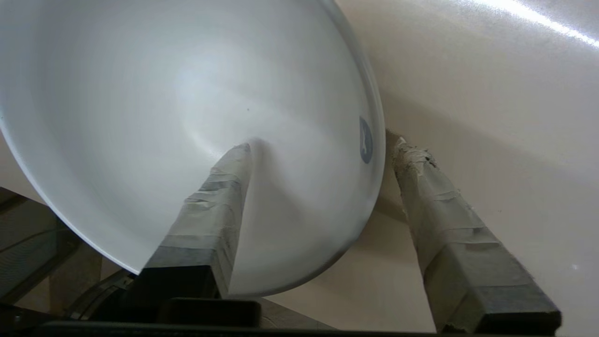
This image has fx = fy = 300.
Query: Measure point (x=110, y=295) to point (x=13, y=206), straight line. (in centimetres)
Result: 72.1 centimetres
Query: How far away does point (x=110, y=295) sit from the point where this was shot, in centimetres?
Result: 49.5 centimetres
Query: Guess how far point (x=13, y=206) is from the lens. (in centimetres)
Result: 91.9 centimetres
